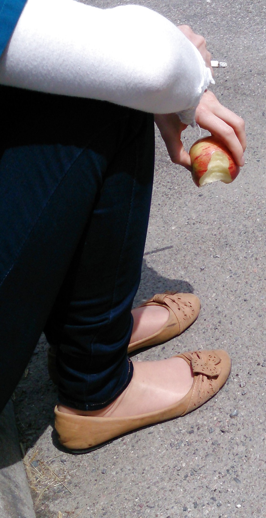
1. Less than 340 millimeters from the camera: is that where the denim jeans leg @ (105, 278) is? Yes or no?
No
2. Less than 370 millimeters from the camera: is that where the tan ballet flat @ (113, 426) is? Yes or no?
No
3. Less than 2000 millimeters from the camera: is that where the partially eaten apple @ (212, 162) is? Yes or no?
Yes
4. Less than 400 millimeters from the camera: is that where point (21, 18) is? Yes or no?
No
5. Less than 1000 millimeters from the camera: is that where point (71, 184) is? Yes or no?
Yes
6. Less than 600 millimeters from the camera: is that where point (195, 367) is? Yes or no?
No
